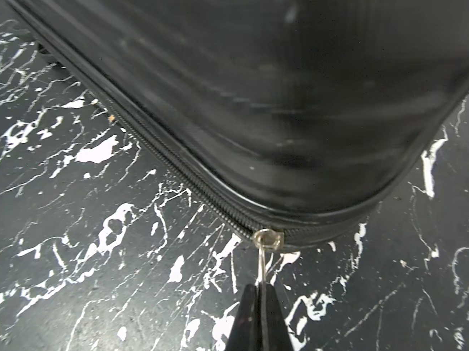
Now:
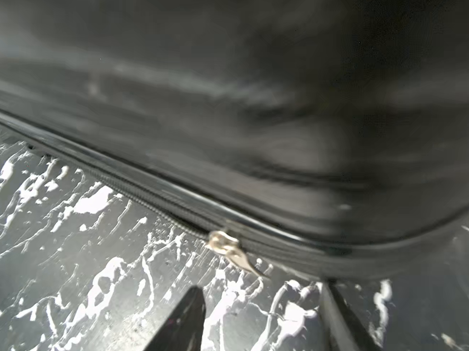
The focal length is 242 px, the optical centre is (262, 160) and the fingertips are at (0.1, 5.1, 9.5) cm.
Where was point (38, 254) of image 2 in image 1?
[37, 199]
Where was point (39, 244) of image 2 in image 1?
[37, 189]
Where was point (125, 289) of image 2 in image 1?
[138, 230]
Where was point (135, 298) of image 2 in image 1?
[149, 237]
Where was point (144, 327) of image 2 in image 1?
[159, 261]
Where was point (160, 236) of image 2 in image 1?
[171, 186]
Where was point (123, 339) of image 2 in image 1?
[139, 271]
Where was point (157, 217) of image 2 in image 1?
[167, 170]
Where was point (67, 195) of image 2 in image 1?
[66, 145]
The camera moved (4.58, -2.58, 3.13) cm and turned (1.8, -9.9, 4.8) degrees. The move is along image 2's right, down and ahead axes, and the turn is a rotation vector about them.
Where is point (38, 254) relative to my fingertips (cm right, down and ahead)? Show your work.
Match in image 1: (37, 199)
Lens distortion: small
With the camera's turn undone = (37, 199) rotated by (-1.8, 9.9, -4.8) degrees = (107, 216)
Shift in x = 107 - 38 = 69 px
Pixels from centre = 107 - 262 = -155 px
Depth = (focal length * move right - pixels from centre * move ahead) / shift = (242 * 4.58 - (-155) * 3.13) / 69 = (1108.36 - (-485.15)) / 69 = 1593.51 / 69 = 23.1 cm
Right of the camera ~ -21.5 cm
Down from the camera ~ 8.5 cm
From the fingertips = (right, down, depth) - fingertips = (-21.5, 8.5, 23.1) - (0.1, 5.1, 9.5) = (-21.6, 3.4, 13.6) cm
Between the fingers? no
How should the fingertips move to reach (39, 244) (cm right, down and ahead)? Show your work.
Match in image 1: (37, 189)
Lens distortion: small
With the camera's turn undone = (37, 189) rotated by (-1.8, 9.9, -4.8) degrees = (107, 207)
Shift in x = 107 - 39 = 68 px
Pixels from centre = 107 - 262 = -155 px
Depth = (focal length * move right - pixels from centre * move ahead) / shift = (242 * 4.58 - (-155) * 3.13) / 68 = (1108.36 - (-485.15)) / 68 = 1593.51 / 68 = 23.4 cm
Right of the camera ~ -21.7 cm
Down from the camera ~ 7.6 cm
From the fingertips = (right, down, depth) - fingertips = (-21.7, 7.6, 23.4) - (0.1, 5.1, 9.5) = (-21.8, 2.5, 13.9) cm
Between the fingers? no
